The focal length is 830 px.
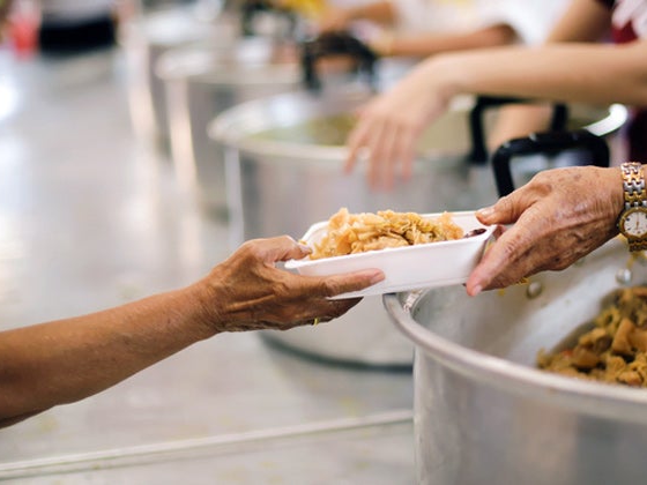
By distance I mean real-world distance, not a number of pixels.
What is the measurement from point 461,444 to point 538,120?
0.97 metres

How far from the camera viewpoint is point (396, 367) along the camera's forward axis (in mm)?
1468

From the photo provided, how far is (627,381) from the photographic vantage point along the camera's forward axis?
3.24 feet

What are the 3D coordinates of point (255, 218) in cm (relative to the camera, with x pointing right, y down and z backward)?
(-13, -4, -157)

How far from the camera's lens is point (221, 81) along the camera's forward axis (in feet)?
8.13

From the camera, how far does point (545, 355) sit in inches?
45.0

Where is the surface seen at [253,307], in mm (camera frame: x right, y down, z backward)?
(-77, 72, -915)

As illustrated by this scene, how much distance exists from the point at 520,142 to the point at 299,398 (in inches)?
23.4

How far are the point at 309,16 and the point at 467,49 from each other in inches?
56.0

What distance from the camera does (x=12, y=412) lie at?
3.41 feet

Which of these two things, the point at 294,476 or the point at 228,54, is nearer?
the point at 294,476

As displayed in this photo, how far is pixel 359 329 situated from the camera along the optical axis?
4.70 ft

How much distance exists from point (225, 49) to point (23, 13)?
14.6 feet

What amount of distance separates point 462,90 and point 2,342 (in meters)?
0.78

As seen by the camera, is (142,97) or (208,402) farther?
(142,97)

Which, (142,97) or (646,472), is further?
(142,97)

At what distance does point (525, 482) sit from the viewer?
75 centimetres

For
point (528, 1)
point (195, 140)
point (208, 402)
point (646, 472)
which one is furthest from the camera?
point (195, 140)

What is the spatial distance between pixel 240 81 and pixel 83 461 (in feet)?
4.86

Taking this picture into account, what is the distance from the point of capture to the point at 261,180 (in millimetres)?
1507

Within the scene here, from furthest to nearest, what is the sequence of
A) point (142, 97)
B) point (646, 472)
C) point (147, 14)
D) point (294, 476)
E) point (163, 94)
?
point (147, 14) > point (142, 97) > point (163, 94) > point (294, 476) > point (646, 472)

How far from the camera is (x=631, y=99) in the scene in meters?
1.25

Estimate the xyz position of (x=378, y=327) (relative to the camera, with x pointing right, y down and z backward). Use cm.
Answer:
(9, 15, -142)
